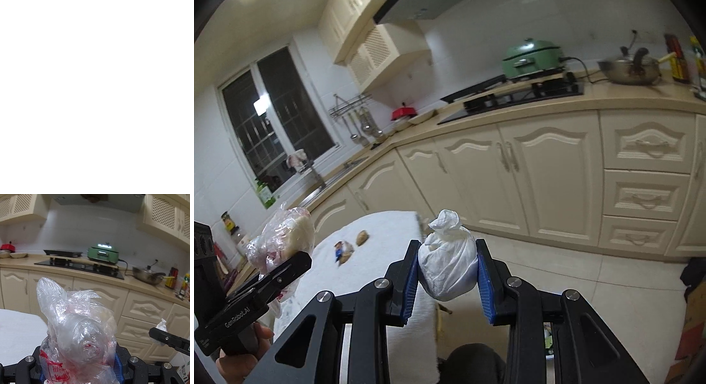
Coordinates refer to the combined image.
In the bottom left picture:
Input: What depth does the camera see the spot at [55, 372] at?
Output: Maybe 6.8 cm.
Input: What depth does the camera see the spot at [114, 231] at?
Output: Maybe 122.7 cm.
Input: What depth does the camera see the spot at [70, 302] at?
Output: Maybe 10.2 cm.
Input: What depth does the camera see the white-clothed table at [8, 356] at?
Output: Maybe 16.4 cm.
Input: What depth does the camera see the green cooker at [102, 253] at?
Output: Maybe 91.9 cm.
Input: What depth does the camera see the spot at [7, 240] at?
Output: Maybe 135.6 cm.
